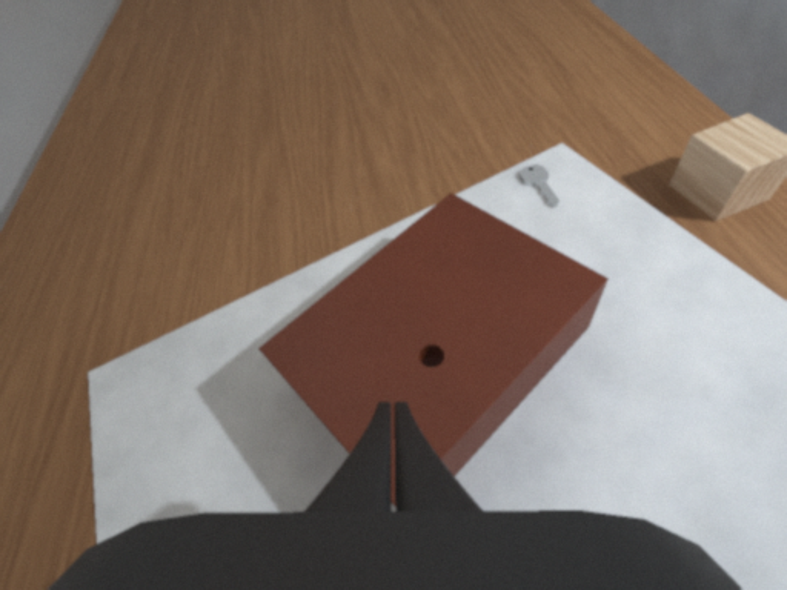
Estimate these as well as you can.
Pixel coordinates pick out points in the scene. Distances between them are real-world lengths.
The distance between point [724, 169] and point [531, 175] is 0.12m.
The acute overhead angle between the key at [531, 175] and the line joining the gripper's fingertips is 76°.
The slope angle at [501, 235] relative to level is 0°.
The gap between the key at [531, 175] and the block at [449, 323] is 0.07m.
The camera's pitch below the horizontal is 53°.
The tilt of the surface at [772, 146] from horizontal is 0°.
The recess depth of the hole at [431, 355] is 0.01m.
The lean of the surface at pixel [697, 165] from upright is 0°.
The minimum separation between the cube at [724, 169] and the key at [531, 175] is 0.08m.
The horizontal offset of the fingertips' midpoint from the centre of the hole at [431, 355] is 0.05m.
